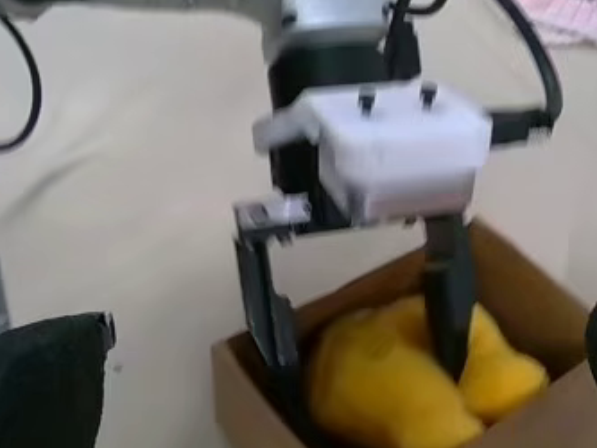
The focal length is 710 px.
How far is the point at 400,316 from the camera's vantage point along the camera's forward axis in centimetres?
29.0

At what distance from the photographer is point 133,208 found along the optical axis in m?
0.424

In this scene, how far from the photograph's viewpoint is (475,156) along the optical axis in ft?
0.707

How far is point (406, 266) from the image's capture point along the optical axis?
12.03 inches

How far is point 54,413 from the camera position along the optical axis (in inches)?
3.12

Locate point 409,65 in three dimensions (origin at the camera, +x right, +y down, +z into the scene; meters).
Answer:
(0.045, -0.065, 0.292)

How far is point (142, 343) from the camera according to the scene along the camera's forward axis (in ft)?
1.154

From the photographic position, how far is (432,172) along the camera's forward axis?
0.214 m

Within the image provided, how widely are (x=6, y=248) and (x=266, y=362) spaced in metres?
0.201

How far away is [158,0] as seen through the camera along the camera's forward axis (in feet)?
0.908

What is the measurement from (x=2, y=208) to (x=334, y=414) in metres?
0.249

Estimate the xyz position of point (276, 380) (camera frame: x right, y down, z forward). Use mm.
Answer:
(-8, 60, 271)

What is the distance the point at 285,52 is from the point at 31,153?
0.253 metres

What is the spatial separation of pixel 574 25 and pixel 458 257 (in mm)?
442

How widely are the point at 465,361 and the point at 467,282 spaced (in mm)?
33

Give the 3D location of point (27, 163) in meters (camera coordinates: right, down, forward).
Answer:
(-0.168, -0.037, 0.450)

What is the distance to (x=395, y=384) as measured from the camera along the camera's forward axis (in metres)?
0.265
